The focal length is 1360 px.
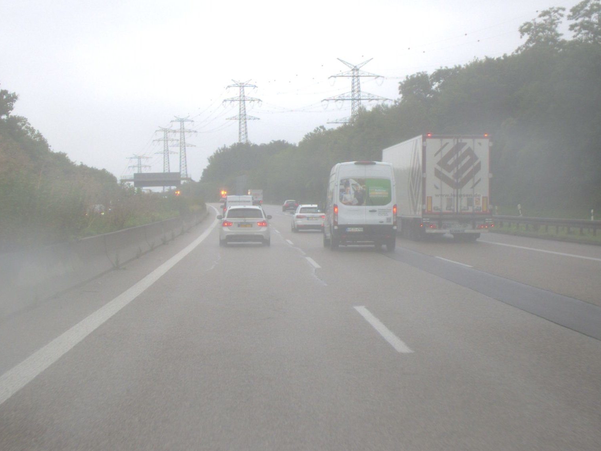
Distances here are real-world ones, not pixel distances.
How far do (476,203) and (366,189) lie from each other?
9.84 meters

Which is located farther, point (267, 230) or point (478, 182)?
point (478, 182)

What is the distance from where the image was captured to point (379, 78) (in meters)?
49.1

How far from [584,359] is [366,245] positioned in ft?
88.0

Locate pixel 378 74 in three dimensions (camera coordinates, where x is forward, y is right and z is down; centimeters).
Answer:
(4902, 281, -540)

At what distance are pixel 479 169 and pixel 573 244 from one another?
4281 mm

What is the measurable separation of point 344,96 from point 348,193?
31.1 ft

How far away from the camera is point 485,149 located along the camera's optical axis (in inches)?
1930

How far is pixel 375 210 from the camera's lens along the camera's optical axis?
4028 centimetres

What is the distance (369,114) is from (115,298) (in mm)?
28436

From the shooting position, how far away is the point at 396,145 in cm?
4931

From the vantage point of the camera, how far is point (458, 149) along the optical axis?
4905 cm

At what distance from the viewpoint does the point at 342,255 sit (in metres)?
49.3

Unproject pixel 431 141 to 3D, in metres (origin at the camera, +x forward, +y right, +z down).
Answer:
(49.12, 4.71, -3.02)

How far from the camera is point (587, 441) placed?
888 centimetres

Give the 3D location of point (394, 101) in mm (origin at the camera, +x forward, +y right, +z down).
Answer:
(49193, 3413, -4455)

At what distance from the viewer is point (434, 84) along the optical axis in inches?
1931

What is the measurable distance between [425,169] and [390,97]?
2857 mm

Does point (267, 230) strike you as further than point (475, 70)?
No

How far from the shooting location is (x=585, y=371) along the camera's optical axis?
12230mm
